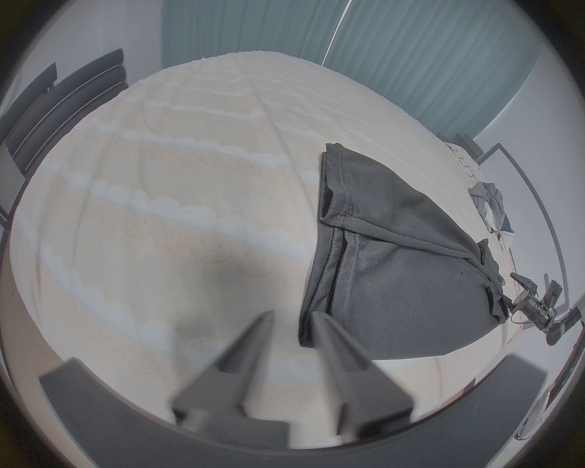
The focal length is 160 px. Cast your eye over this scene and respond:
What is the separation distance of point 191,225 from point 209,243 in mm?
18

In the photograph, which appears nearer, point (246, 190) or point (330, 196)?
point (246, 190)

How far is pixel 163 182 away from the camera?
9.9 cm

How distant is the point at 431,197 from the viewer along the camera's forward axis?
0.228m

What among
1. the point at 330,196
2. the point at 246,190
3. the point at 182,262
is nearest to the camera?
the point at 182,262

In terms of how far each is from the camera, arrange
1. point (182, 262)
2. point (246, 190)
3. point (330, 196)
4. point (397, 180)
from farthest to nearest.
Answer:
point (397, 180)
point (330, 196)
point (246, 190)
point (182, 262)

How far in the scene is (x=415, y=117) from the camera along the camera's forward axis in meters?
1.014

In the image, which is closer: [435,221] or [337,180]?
[337,180]

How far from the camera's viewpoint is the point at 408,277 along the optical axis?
0.463ft

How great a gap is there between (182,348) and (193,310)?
0.074 feet

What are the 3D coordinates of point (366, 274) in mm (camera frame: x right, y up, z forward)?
(65, -35, 128)

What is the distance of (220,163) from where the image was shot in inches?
4.86

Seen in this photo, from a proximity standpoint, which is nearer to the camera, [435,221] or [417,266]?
[417,266]

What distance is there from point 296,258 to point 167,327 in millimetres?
88

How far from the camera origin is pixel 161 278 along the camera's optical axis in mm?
73

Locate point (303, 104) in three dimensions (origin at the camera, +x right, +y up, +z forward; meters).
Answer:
(0.019, 0.230, 0.232)

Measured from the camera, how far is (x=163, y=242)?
8.2 centimetres

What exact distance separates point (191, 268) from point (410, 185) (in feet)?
0.986

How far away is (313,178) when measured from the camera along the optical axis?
0.147 meters

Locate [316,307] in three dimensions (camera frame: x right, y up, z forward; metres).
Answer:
(0.017, -0.053, 0.107)

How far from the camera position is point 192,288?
0.077 m

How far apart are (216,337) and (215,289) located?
26 mm

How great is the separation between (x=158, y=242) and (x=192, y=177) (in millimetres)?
58
